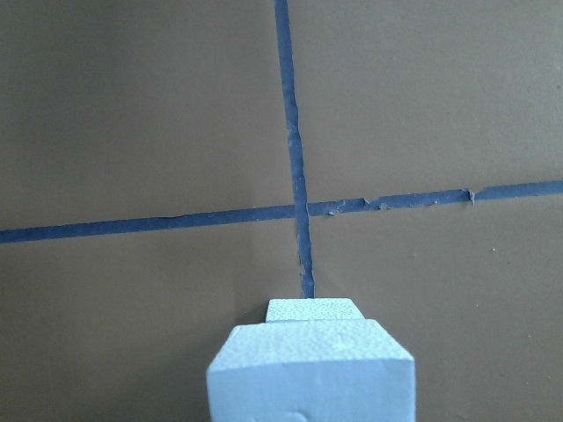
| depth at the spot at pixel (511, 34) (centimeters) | 30.6 |
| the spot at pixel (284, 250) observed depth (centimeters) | 30.5 |
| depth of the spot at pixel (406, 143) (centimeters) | 30.5 |
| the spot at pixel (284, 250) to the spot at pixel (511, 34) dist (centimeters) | 23.5 |
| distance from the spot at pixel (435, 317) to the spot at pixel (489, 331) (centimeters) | 4.2 |
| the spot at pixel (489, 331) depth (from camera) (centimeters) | 30.5 |
